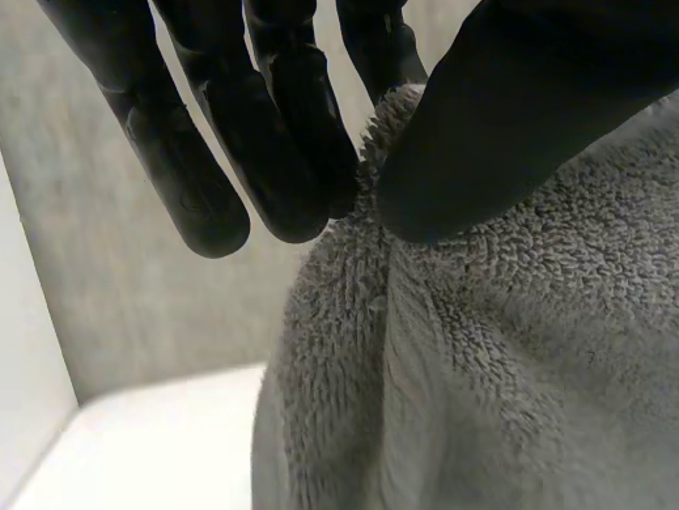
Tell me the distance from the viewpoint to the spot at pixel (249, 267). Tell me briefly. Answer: Approximately 29.2 inches.
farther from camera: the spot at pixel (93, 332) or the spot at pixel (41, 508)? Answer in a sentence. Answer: It would be the spot at pixel (93, 332).
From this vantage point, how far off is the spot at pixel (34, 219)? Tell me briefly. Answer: 27.2 inches or so.
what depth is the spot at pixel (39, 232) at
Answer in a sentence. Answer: I'd say 27.4 inches.
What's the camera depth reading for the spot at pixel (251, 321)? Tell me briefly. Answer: Somewhere near 29.9 inches.
